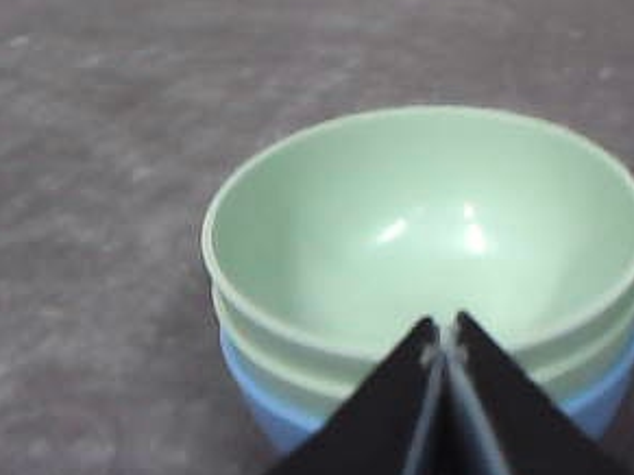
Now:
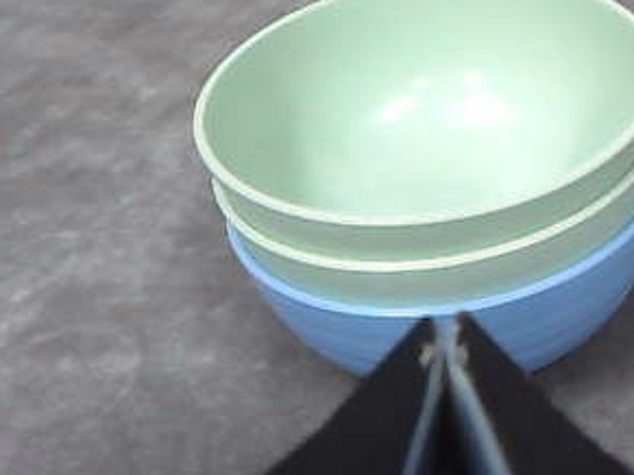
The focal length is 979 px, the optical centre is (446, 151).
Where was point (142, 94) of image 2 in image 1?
[136, 174]
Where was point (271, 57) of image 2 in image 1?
[279, 170]
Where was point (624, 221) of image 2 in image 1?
[600, 373]
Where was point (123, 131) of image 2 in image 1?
[114, 210]
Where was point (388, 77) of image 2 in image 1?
[387, 196]
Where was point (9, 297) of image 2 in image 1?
out of view
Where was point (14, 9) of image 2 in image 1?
[15, 72]
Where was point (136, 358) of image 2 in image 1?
[109, 449]
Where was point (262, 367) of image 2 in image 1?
[234, 471]
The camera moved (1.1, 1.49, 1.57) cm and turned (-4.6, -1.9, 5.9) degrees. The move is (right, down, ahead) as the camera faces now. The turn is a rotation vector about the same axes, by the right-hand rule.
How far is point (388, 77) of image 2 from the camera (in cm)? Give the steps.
In image 1: (387, 196)
Lens distortion: small
With the camera's turn undone = (387, 196) rotated by (4.6, 1.9, -5.9) degrees = (420, 122)
Shift in y = 122 - 77 = 45 px
Pixels from centre = 122 - 151 = -29 px
Depth = (focal length * move down - pixels from centre * move ahead) / shift = (979 * 1.49 - (-29) * 1.57) / 45 = (1458.71 - (-45.53)) / 45 = 1504.24 / 45 = 33.4 cm
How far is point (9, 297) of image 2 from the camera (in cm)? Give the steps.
In image 1: out of view, so can't triangulate
Estimated depth ≈ 37.1 cm
